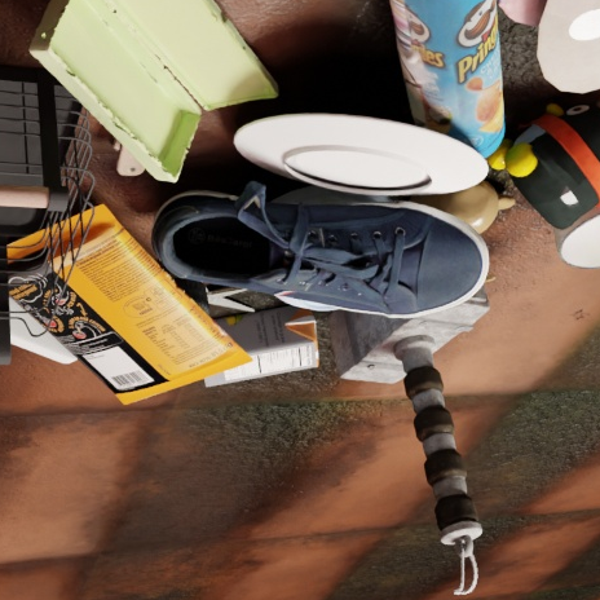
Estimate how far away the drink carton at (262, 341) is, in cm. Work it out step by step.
Edges: (204, 381), (319, 360)
Physical size across the view ≈ 12.4 cm
Apparent size = sqrt((319 - 204)^2 + (381 - 360)^2) = 117 px
Focal length ≈ 1190 px
Depth = focal length * physical size / apparent size = 1190 * 12.4 / 117 = 126.1 cm
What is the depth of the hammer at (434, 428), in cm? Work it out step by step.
Edges: (460, 302), (460, 595)
Physical size across the view ≈ 28.3 cm
Apparent size = 595 - 302 = 293 px
Depth = focal length * physical size / apparent size = 1190 * 28.3 / 293 = 114.9 cm
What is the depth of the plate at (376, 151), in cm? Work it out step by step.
Edges: (235, 135), (487, 176)
Physical size across the view ≈ 20.9 cm
Apparent size = sqrt((487 - 235)^2 + (176 - 135)^2) = 255 px
Depth = focal length * physical size / apparent size = 1190 * 20.9 / 255 = 97.5 cm
